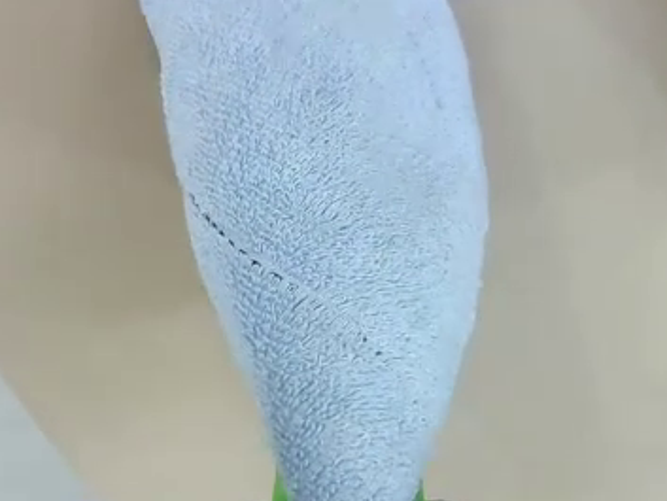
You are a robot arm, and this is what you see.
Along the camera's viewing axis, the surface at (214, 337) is thirty-one centimetres out.
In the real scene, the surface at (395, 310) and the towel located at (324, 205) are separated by two centimetres, point to point.
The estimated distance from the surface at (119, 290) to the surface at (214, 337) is five centimetres.
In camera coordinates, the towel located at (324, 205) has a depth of twelve centimetres.
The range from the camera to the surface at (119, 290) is thirty centimetres.
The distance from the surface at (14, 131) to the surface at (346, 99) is eighteen centimetres.
